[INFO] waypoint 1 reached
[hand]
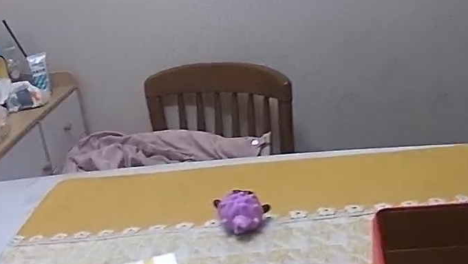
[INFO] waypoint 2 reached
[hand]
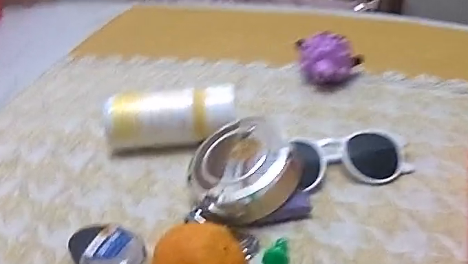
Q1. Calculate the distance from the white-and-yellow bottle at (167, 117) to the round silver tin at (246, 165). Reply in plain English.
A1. ~9.6 cm

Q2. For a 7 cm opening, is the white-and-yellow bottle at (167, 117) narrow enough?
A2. Yes

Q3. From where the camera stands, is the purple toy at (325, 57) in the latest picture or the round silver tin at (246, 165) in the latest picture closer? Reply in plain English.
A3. The round silver tin, it seems.

